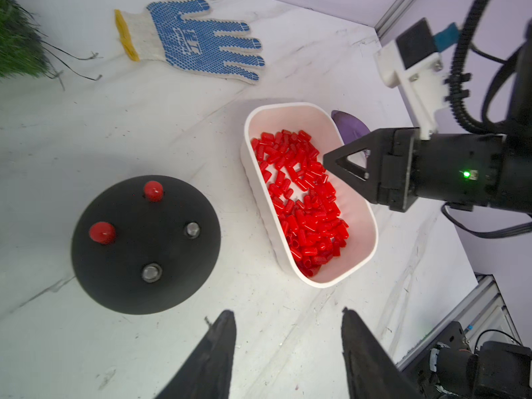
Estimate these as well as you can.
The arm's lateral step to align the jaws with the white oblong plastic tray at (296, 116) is 0.7 cm right.
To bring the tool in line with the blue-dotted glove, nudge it left.
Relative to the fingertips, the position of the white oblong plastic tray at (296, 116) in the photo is higher.
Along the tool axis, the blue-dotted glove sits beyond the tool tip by 37.1 cm.
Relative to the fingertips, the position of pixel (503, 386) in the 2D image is lower.
